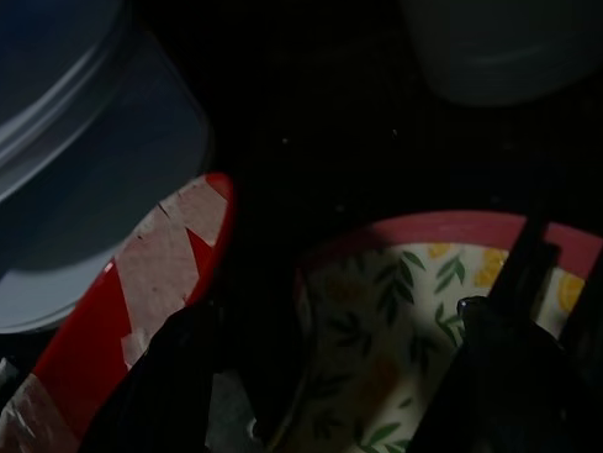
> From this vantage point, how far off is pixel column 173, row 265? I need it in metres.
0.204
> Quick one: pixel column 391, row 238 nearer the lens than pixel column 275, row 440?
No
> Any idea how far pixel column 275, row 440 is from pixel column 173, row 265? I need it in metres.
0.080
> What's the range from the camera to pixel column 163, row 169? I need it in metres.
0.323
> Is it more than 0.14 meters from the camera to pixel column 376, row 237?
Yes
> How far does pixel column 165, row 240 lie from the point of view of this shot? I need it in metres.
0.211
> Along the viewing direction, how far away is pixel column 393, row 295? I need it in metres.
0.220
